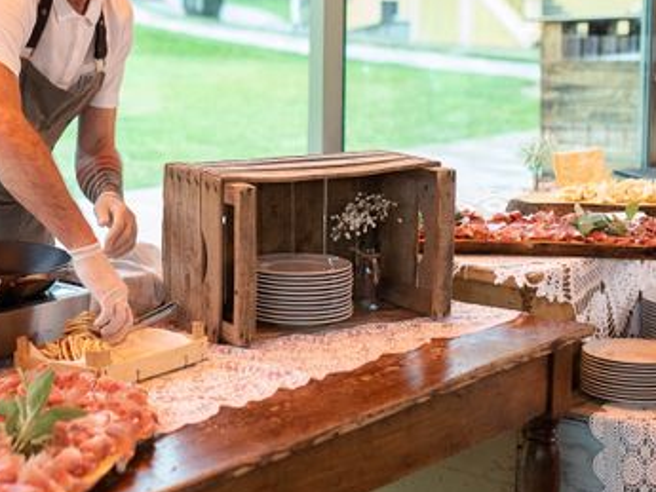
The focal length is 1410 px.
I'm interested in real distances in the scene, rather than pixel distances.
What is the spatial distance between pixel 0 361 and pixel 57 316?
4.9 inches

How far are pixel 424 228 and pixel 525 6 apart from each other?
3.09 meters

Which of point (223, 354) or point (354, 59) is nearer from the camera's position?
point (223, 354)

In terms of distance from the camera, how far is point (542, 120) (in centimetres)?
601

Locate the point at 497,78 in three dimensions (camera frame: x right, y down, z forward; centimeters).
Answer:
(68, -68, 575)

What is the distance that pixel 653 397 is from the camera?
10.4 ft

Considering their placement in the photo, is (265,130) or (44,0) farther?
(265,130)

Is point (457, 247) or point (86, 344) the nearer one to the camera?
point (86, 344)

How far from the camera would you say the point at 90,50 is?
294 cm

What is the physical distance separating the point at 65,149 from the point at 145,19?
0.72 m

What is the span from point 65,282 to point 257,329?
0.39 m

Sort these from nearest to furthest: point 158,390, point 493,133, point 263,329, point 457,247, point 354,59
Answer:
point 158,390, point 263,329, point 457,247, point 354,59, point 493,133

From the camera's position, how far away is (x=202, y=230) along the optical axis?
2628 millimetres

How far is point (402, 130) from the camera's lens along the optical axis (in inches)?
205

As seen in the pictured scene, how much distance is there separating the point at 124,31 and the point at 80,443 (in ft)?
4.50

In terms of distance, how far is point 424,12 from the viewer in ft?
17.2

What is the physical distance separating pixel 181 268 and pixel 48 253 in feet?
0.94

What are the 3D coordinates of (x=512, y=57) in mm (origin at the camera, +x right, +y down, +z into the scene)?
(747, -765, 5782)

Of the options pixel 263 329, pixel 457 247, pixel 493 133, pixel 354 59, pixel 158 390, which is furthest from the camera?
pixel 493 133

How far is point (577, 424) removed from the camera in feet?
10.2

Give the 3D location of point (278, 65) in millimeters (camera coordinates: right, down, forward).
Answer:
(-175, -641, 4994)

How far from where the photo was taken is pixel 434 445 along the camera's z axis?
8.08 ft

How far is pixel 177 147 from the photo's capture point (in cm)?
505
